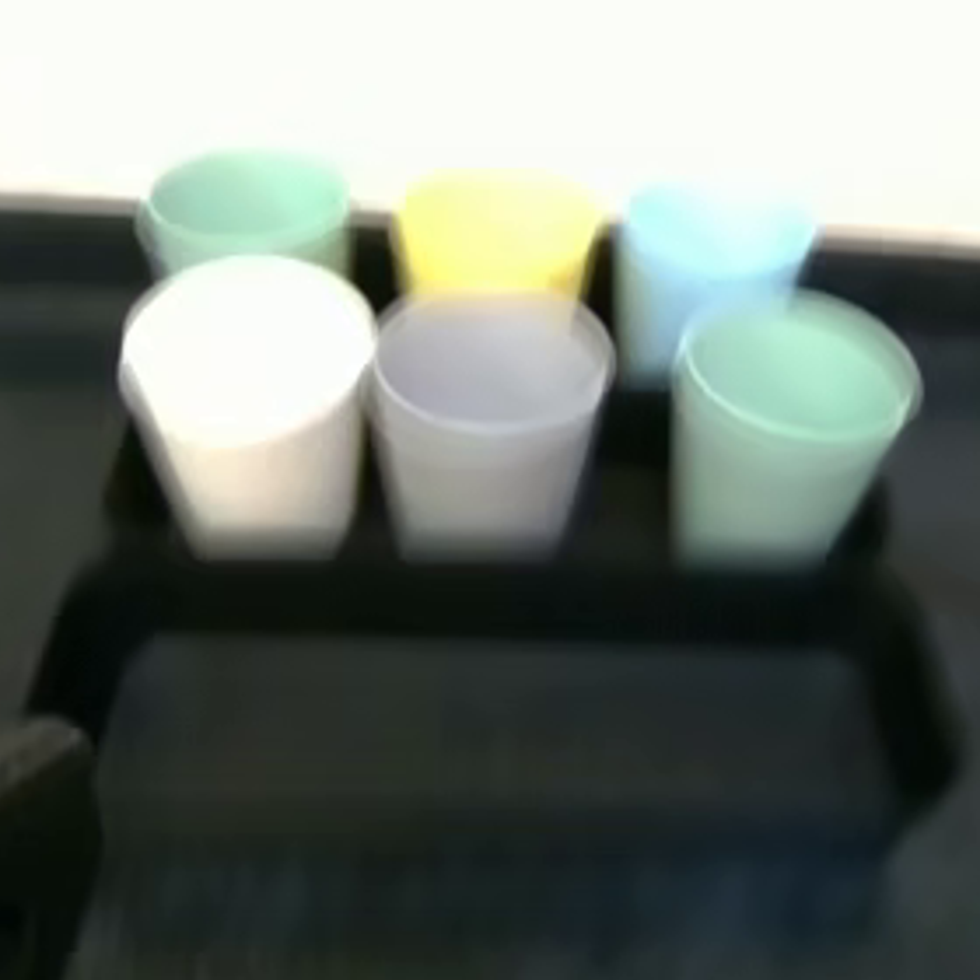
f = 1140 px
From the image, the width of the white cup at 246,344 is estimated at 6.6 cm.
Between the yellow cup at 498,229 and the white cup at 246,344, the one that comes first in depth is the white cup.
